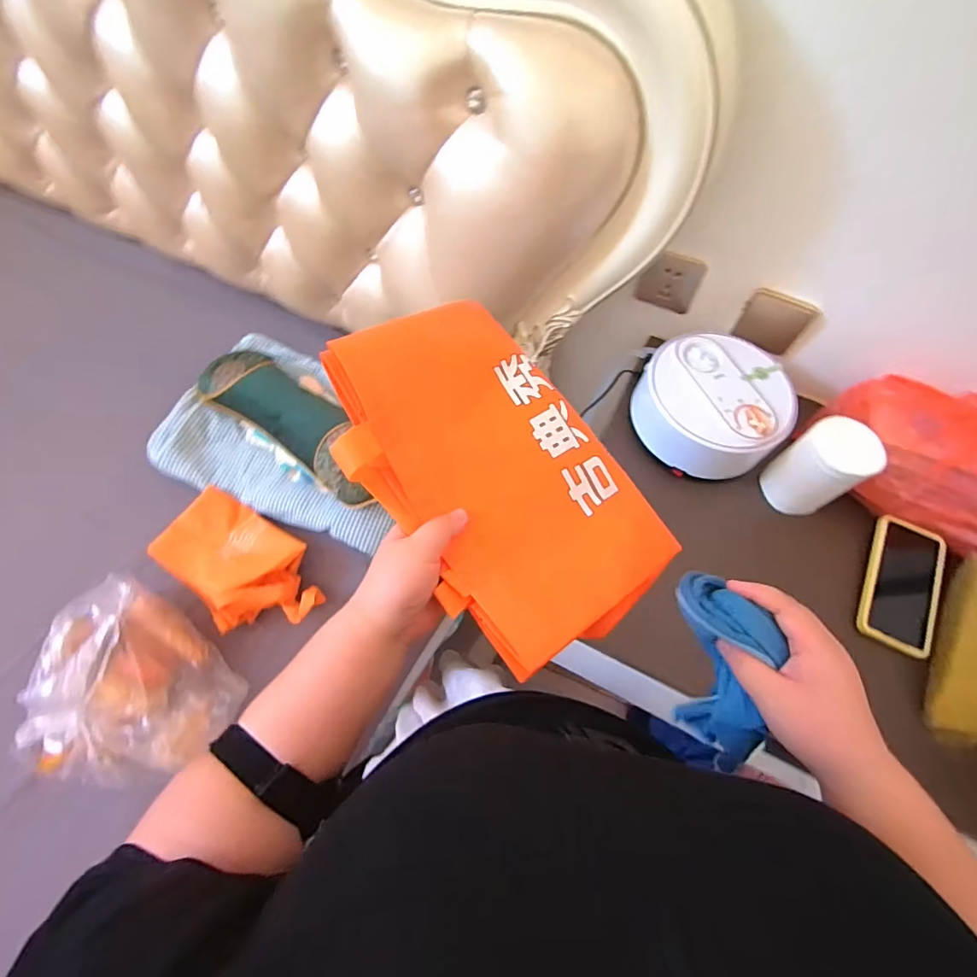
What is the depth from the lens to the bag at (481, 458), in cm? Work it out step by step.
Edge pixels: (367, 329), (605, 636)
Actual size parallel to the image plane ≈ 30.1 cm
Apparent size = √((605 − 367)² + (636 − 329)²) = 388 px
Focal length ≈ 490 px
Distance from the camera = focal length × actual size / apparent size = 490 × 30.1 / 388 = 38.0 cm
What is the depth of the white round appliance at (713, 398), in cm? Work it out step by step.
Edge pixels: (628, 409), (798, 408)
Actual size parallel to the image plane ≈ 24.1 cm
Apparent size = √((798 − 628)² + (409 − 408)²) = 170 px
Distance from the camera = focal length × actual size / apparent size = 490 × 24.1 / 170 = 69.5 cm
